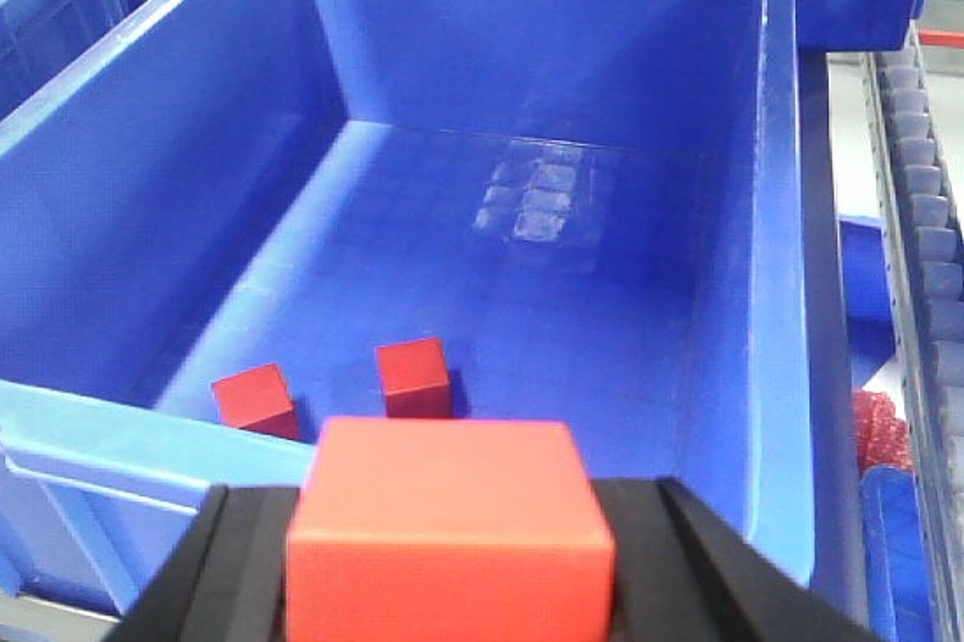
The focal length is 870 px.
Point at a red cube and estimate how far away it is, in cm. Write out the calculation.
Position in the image: (450, 597)
Edge pixels: (285, 584), (613, 584)
Apparent size = 613 − 285 = 328 px
Real size ≈ 3.3 cm
Depth = focal length × real size / apparent size = 870 × 3.3 / 328 = 8.8 cm
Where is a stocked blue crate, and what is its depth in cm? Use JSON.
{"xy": [55, 411], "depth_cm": 26.9}
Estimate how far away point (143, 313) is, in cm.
50.4
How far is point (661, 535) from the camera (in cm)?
9.6
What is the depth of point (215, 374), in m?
0.506
